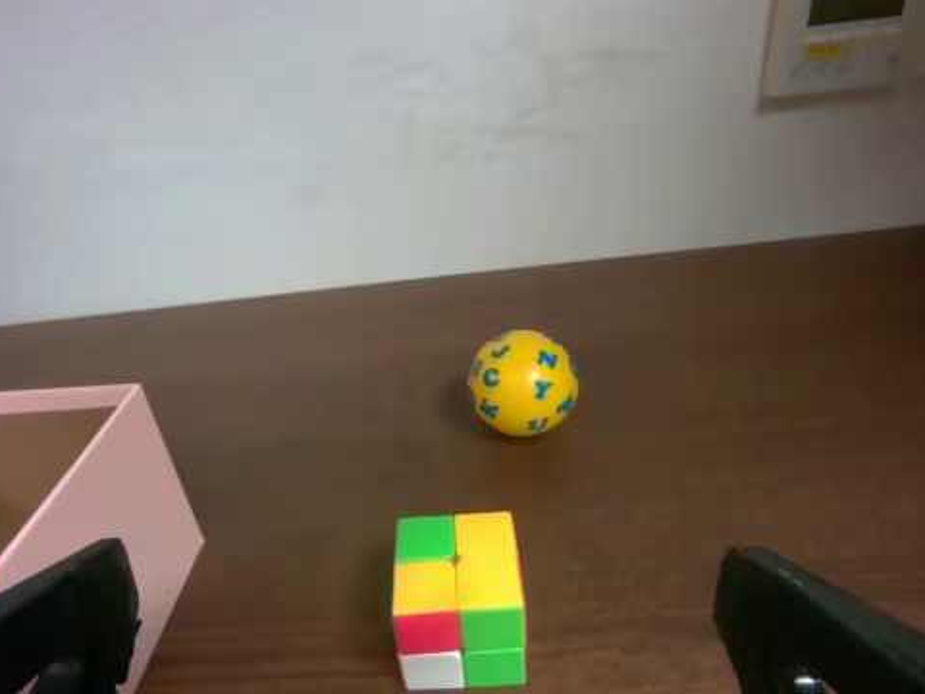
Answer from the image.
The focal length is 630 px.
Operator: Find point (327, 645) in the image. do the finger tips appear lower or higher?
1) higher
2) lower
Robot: 1
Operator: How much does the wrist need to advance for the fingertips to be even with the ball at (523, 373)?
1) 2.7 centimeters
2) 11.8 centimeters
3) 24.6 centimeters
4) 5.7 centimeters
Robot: 3
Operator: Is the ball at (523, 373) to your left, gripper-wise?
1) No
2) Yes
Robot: 1
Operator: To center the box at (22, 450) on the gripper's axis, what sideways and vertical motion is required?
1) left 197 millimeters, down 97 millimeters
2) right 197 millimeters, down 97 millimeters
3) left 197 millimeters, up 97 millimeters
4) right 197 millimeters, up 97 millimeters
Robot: 1
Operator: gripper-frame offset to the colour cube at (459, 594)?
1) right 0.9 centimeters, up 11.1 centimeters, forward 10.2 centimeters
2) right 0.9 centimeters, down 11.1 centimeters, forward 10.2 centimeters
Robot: 2
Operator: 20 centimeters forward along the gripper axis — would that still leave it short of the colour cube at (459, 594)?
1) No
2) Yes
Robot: 1
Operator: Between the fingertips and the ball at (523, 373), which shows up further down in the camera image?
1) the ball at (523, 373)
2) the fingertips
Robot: 2
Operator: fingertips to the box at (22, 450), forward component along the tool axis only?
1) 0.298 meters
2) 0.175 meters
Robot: 2
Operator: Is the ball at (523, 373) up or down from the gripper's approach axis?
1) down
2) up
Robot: 1
